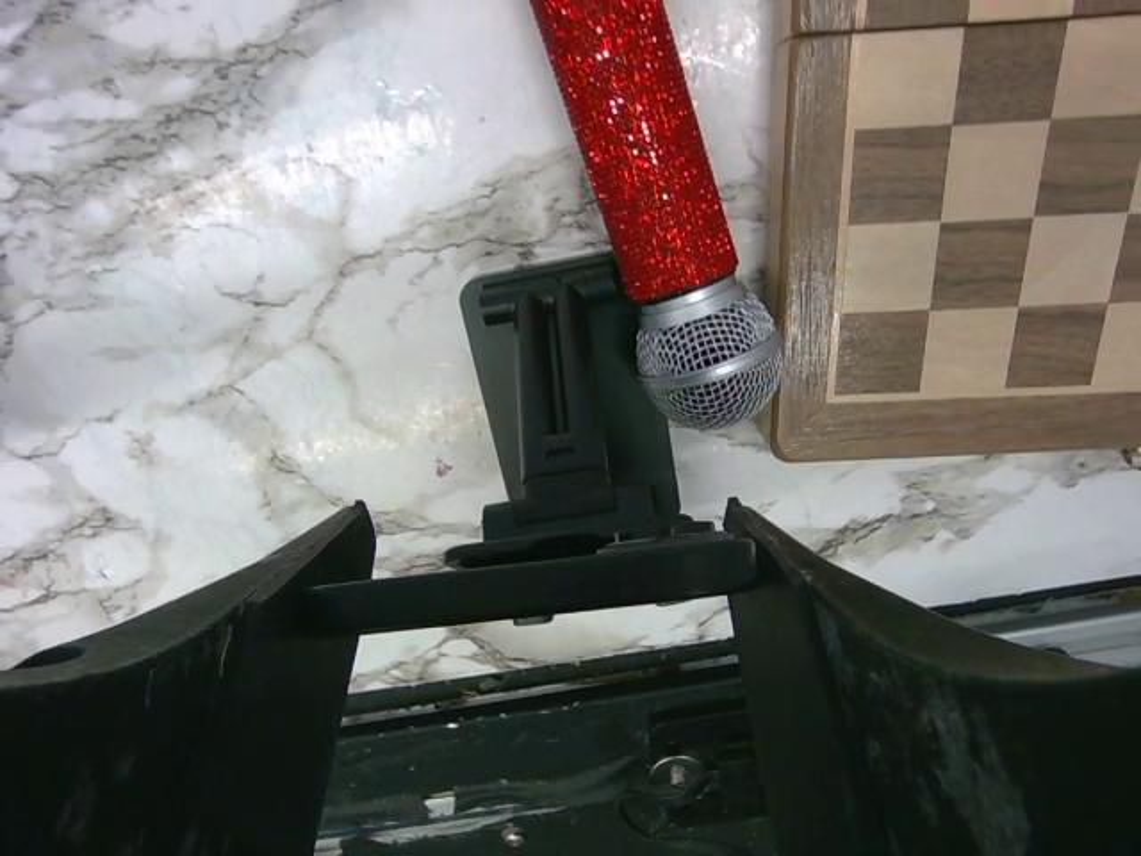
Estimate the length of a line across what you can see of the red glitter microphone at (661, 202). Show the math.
Real span ≈ 3.6 cm
Endpoints: (605, 219), (715, 187)
Apparent span = √((715 − 605)² + (219 − 187)²) = 115 px
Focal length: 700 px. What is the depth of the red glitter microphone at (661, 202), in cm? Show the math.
Distance from the camera = focal length × real span ÷ apparent span = 700 × 3.6 ÷ 115 = 21.9 cm
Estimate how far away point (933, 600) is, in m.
0.315
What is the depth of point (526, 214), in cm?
26.1
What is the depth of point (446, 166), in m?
0.256
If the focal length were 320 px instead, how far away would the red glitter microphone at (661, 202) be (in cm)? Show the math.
Distance from the camera = focal length × real span ÷ apparent span = 320 × 3.6 ÷ 115 = 10.0 cm
